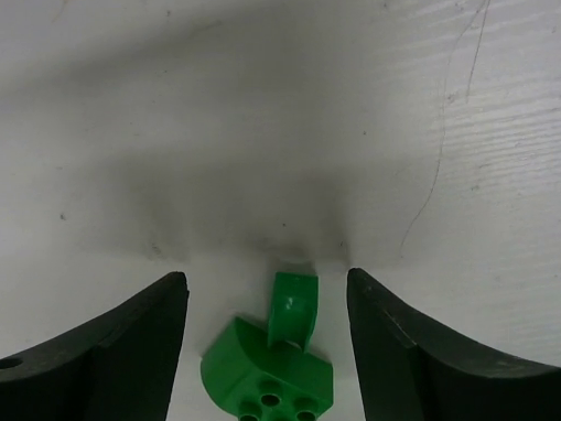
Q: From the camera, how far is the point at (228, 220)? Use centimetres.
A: 14.9 cm.
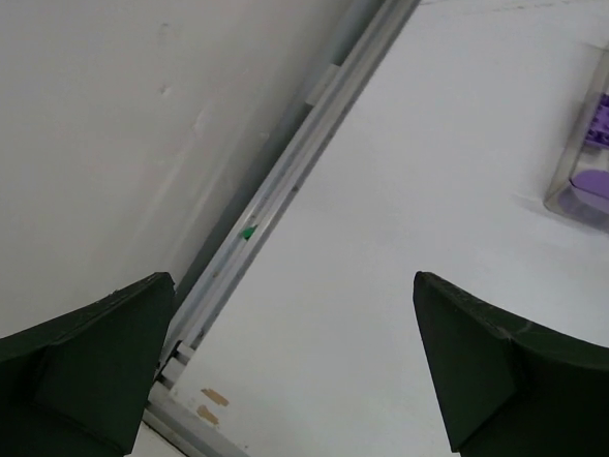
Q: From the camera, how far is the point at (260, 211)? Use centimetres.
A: 50.4 cm.
